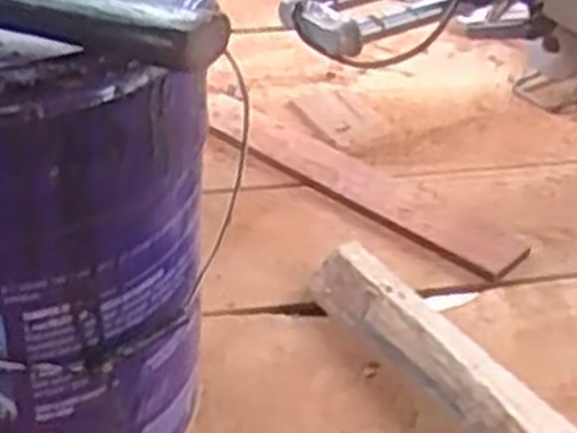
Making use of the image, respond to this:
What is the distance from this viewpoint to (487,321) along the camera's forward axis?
915 mm

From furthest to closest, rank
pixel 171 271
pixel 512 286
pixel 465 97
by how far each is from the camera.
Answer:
pixel 465 97, pixel 512 286, pixel 171 271

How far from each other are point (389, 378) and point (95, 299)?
310 mm

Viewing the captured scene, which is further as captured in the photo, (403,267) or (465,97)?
(465,97)

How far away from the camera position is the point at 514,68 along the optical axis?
1286 millimetres

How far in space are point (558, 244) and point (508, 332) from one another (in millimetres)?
154

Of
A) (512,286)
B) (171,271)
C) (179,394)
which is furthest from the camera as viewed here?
(512,286)

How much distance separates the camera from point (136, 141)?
582mm

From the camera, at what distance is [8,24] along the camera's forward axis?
21.05 inches

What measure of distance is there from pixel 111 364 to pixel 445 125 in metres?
0.626

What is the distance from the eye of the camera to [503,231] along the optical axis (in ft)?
3.276

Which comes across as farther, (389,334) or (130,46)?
(389,334)

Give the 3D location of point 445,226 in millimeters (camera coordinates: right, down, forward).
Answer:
(157, 10, 1017)

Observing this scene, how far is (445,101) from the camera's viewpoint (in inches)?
48.07

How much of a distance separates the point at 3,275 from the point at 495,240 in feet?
1.802

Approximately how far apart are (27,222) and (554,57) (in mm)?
838

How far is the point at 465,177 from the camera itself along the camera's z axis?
109.7cm

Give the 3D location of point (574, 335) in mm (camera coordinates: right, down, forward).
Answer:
(255, 106, 907)

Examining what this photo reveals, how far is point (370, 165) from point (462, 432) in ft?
1.246

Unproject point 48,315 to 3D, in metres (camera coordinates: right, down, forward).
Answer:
(-0.145, 0.059, 0.612)

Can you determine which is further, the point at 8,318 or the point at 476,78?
the point at 476,78

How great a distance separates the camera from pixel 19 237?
1.883ft

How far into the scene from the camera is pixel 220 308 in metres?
0.927
